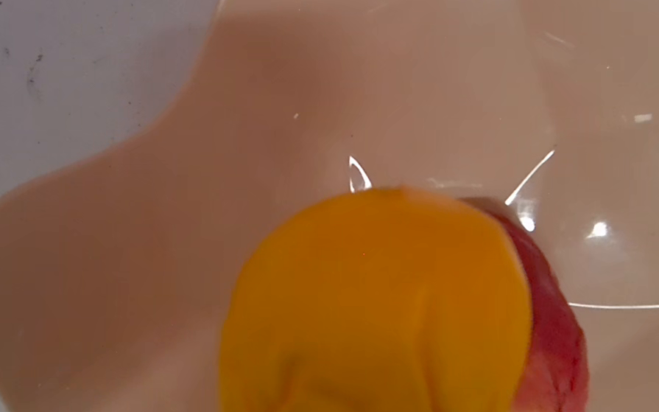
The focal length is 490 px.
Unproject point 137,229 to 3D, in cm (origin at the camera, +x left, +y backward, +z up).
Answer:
(5.1, -13.3, -0.6)

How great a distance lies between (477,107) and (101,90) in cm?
13.1

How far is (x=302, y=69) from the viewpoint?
0.449ft

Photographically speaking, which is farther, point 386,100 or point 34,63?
point 34,63

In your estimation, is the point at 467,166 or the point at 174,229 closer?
the point at 174,229

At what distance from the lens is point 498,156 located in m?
0.164

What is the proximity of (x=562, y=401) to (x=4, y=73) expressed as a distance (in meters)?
0.207

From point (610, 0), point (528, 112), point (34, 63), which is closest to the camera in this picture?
point (610, 0)

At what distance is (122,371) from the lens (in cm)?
13.9

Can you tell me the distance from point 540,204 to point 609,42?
5.1 cm

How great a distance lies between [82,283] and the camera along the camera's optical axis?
12.7 centimetres

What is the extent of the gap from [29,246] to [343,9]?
0.093 m

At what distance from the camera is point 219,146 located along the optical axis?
137mm

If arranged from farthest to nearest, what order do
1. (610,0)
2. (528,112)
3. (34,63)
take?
1. (34,63)
2. (528,112)
3. (610,0)

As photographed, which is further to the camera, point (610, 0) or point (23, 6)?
point (23, 6)

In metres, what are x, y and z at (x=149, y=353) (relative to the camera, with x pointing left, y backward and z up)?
(0.052, -0.144, -0.041)

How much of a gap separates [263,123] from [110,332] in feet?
0.223

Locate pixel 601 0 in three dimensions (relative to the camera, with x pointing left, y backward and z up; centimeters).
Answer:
(-7.4, -13.4, 5.1)

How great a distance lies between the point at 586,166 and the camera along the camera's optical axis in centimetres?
16.2

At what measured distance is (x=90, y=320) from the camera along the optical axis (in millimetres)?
131

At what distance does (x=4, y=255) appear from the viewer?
0.114 meters

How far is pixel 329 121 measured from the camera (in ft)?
0.494
